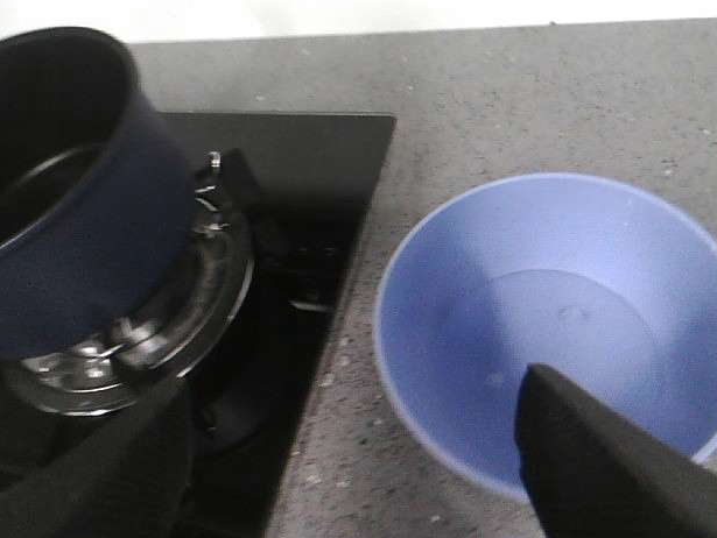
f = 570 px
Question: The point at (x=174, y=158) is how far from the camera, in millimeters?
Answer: 314 mm

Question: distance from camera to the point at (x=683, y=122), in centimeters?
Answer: 37.0 cm

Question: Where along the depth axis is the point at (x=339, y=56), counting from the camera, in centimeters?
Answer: 49.3 cm

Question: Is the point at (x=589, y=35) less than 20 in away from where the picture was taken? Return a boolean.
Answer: True

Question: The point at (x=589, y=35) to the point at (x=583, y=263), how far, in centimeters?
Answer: 23.3 cm

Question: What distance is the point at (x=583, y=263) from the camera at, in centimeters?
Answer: 29.4 cm

